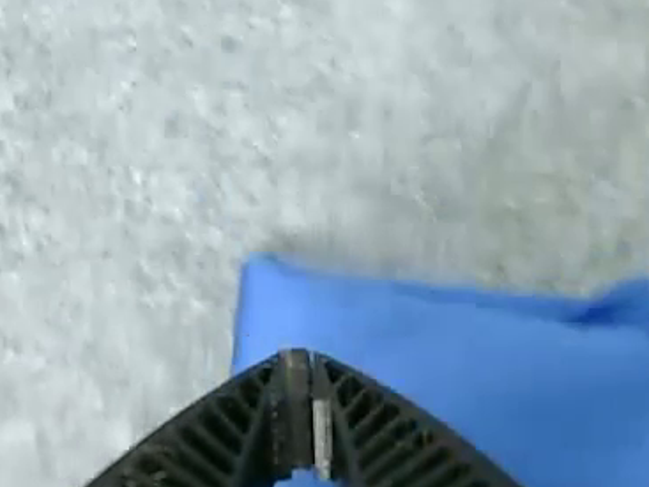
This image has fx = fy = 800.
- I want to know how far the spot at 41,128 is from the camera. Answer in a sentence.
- From the look of it, the spot at 41,128 is 0.18 metres from the camera.
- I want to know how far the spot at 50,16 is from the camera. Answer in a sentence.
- From the look of it, the spot at 50,16 is 0.18 metres from the camera.
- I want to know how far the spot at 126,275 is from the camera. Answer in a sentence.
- From the look of it, the spot at 126,275 is 0.19 metres from the camera.
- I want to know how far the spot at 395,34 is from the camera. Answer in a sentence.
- From the look of it, the spot at 395,34 is 0.19 metres from the camera.
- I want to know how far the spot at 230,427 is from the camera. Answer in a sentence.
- From the look of it, the spot at 230,427 is 0.11 metres from the camera.
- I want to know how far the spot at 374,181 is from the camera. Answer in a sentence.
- From the look of it, the spot at 374,181 is 0.19 metres from the camera.
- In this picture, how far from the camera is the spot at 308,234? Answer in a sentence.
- The camera sees the spot at 308,234 at a depth of 0.19 metres.
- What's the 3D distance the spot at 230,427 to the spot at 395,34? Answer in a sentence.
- The spot at 230,427 and the spot at 395,34 sit about 0.11 metres from each other.
